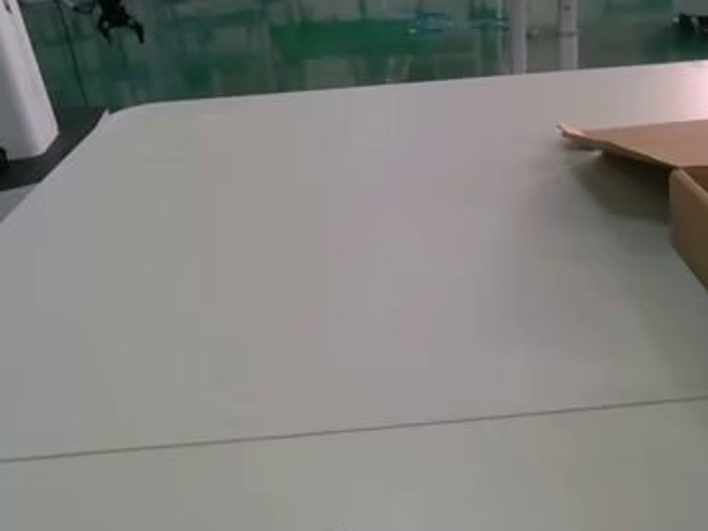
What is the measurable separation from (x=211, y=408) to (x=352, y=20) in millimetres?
3952

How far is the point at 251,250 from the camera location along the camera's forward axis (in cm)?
54.8

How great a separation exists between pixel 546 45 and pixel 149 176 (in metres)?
2.781

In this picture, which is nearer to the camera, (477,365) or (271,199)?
(477,365)

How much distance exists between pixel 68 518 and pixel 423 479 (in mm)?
155

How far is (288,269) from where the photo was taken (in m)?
0.519

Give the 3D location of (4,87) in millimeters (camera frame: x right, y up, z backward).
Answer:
(-791, 405, -1823)

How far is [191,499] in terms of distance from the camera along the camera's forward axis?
0.342 metres

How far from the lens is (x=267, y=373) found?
420mm

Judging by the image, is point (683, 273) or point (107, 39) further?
point (107, 39)

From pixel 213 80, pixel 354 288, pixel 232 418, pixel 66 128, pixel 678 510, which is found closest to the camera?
pixel 678 510

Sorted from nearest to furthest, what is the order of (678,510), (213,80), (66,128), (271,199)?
(678,510) → (271,199) → (66,128) → (213,80)

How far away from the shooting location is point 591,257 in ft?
1.574

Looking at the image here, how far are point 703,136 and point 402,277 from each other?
268mm

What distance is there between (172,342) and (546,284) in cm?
22.7

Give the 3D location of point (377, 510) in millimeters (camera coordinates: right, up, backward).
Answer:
(10, -104, -320)

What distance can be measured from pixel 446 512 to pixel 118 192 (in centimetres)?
46.3

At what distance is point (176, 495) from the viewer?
346 millimetres

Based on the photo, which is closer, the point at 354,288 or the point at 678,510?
the point at 678,510

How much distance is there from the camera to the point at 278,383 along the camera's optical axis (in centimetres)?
40.9

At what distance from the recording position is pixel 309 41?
3.790 m

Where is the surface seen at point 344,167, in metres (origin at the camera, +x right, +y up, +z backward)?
(-0.007, 0.085, -0.666)

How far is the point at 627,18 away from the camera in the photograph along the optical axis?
12.384 ft
